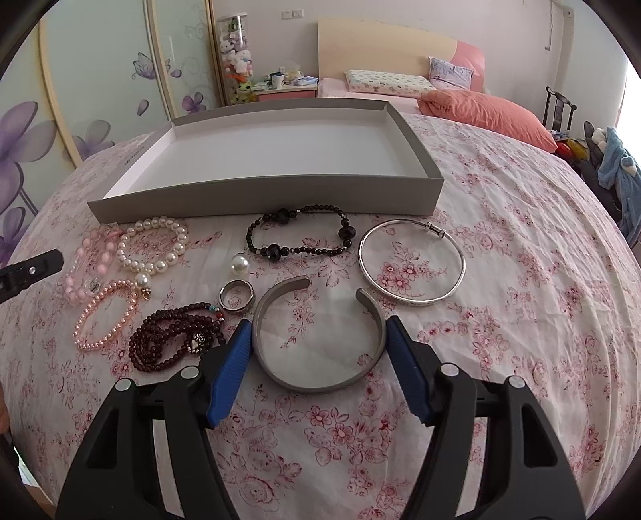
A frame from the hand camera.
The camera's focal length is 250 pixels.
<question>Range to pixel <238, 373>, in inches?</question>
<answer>3.6</answer>
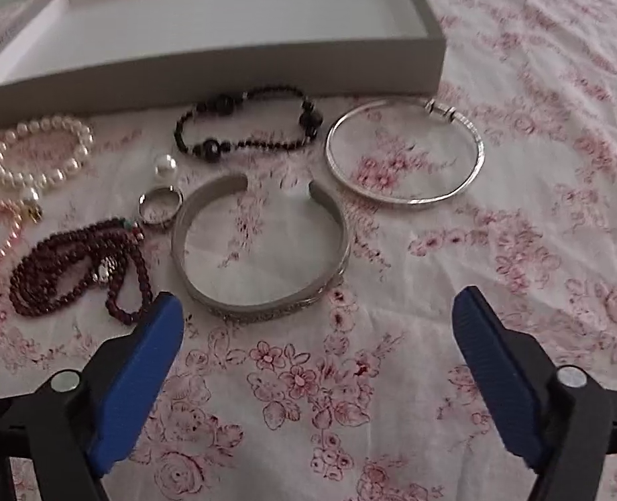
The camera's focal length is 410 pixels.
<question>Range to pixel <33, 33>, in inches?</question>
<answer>10.8</answer>
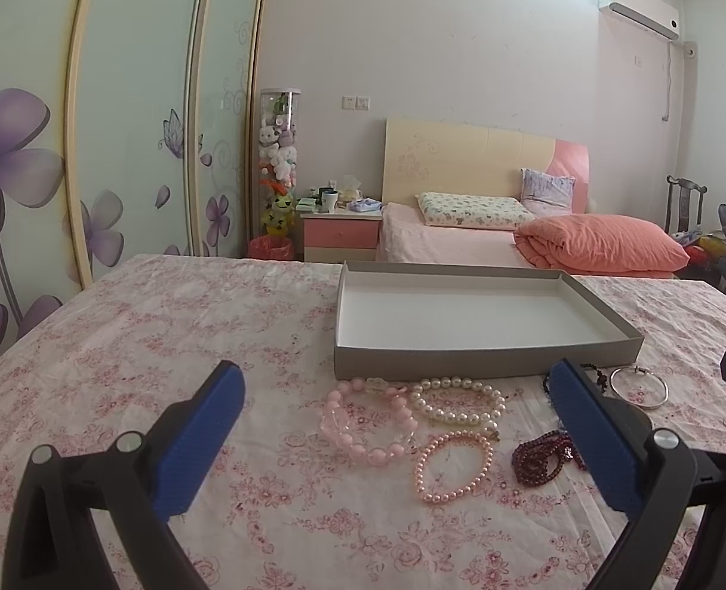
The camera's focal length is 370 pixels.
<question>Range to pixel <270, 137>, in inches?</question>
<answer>77.6</answer>
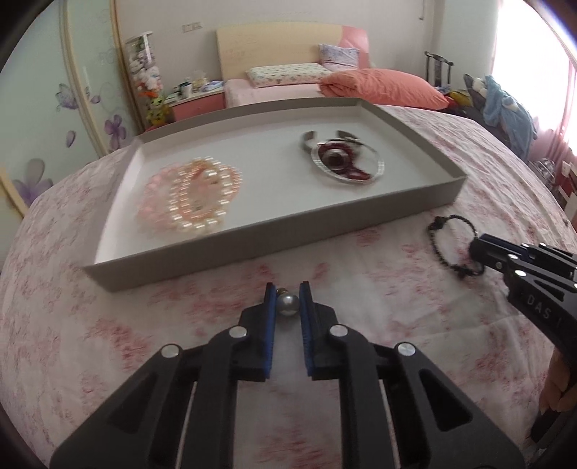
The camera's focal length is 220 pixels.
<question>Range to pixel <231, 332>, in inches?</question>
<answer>2.9</answer>
